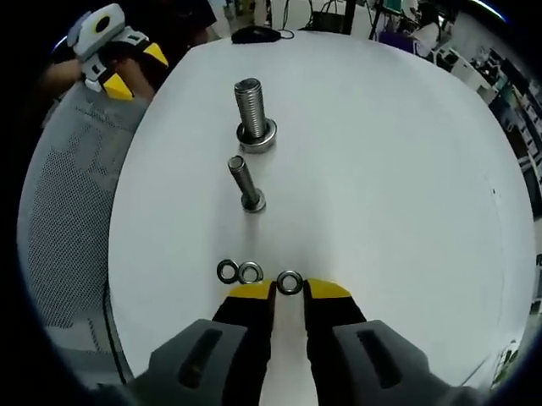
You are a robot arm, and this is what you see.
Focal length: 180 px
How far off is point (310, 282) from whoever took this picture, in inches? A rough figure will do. 4 in.
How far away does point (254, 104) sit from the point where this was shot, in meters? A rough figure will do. 0.11 m.
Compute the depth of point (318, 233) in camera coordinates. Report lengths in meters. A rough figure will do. 0.14 m.
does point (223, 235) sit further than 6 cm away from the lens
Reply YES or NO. YES.
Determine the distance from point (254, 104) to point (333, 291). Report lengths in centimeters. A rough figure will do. 13 cm.
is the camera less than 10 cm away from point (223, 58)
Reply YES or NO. NO.
